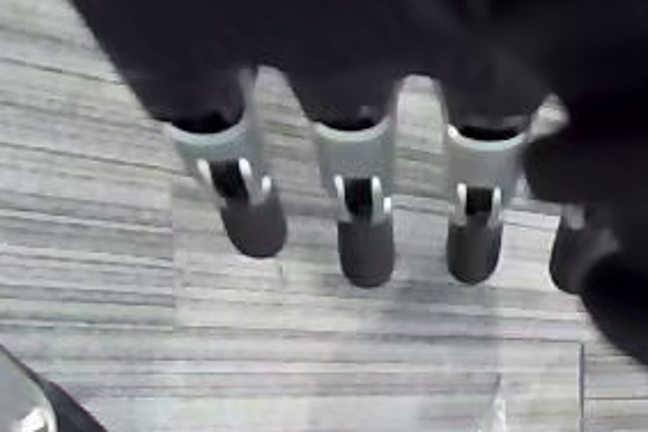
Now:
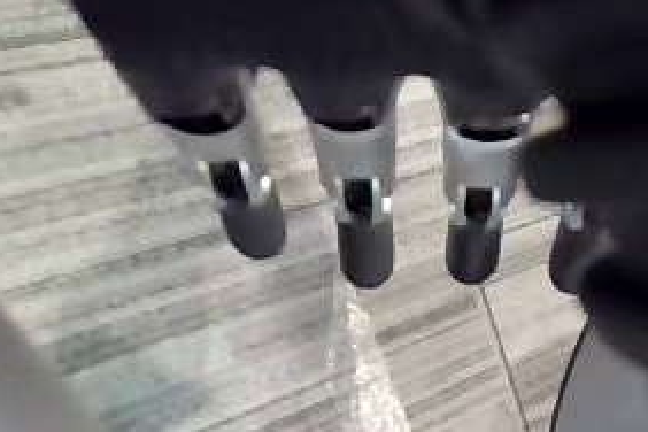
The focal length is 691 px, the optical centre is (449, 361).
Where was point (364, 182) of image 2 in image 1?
on the gripper
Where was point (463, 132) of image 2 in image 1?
on the gripper
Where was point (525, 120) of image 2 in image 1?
on the gripper
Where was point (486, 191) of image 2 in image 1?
on the gripper
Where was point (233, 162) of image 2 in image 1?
on the gripper
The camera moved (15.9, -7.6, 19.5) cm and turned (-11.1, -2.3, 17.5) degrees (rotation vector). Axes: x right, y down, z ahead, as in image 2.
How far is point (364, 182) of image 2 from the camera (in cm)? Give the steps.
Match in image 1: it moves with the camera, so can't triangulate
Estimated depth ~ 16.4 cm
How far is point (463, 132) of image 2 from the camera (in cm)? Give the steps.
Match in image 1: it moves with the camera, so can't triangulate
Estimated depth ~ 13.9 cm
